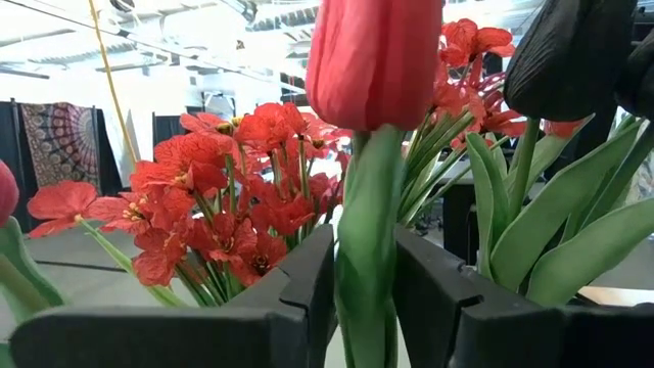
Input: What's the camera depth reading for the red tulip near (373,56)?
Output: Its depth is about 7.5 centimeters.
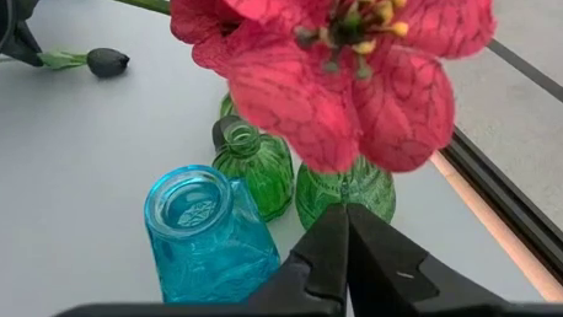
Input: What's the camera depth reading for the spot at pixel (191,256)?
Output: Its depth is about 21.5 centimeters.
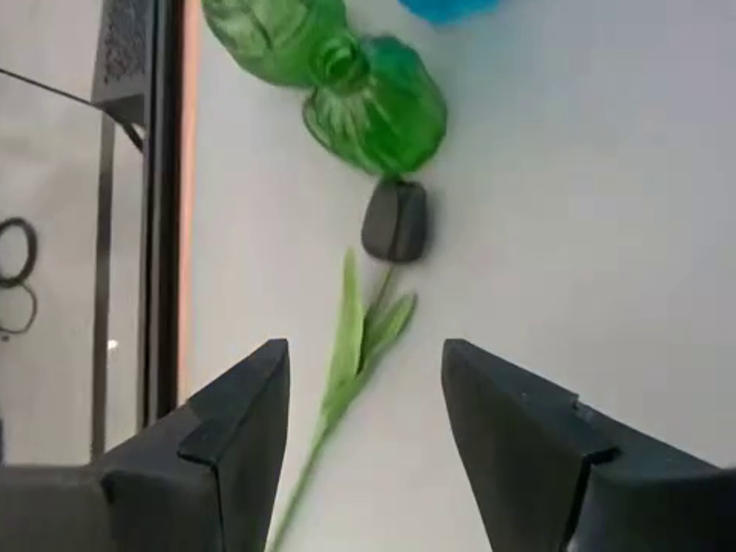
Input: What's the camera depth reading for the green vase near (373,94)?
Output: Its depth is about 24.2 centimeters.
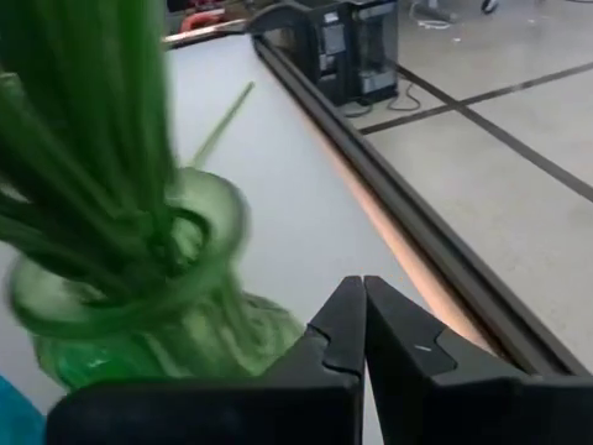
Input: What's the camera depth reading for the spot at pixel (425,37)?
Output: Its depth is about 277.6 centimeters.
